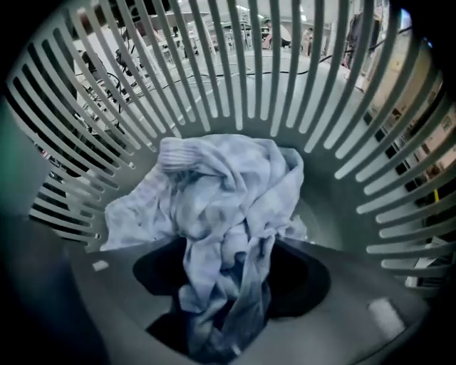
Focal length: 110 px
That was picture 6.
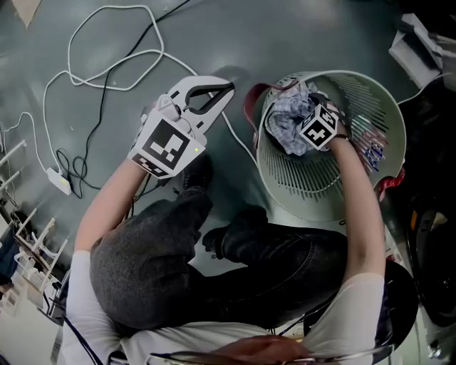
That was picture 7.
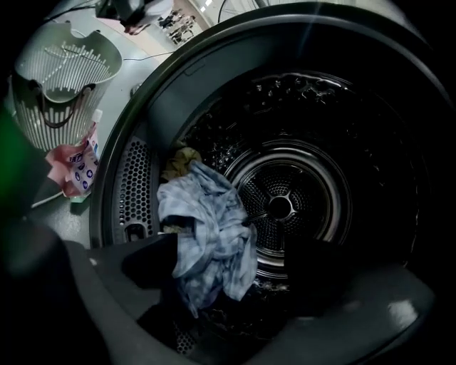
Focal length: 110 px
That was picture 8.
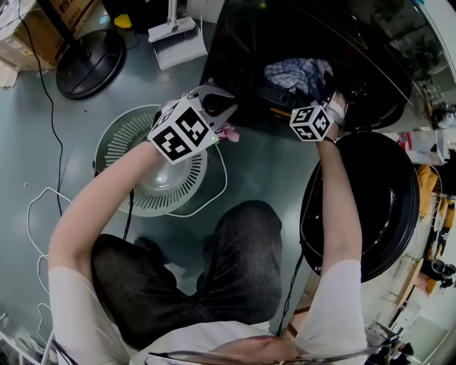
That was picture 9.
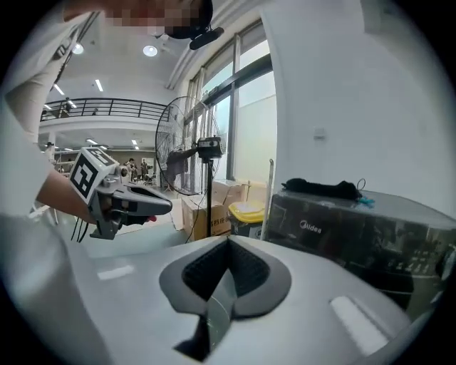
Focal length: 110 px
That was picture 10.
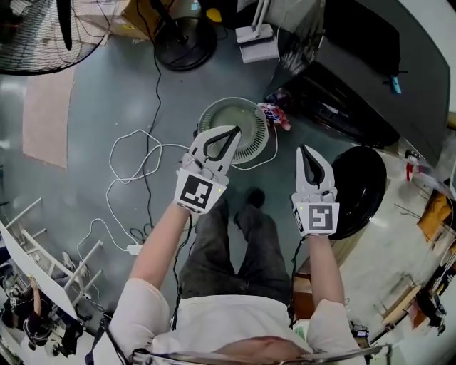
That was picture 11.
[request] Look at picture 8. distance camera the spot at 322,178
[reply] 35.5cm
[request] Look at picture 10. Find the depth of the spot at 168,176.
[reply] 58.7cm
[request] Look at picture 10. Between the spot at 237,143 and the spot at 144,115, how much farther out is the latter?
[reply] 145.1cm
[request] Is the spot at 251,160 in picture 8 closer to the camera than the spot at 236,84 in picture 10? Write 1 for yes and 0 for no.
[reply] 1
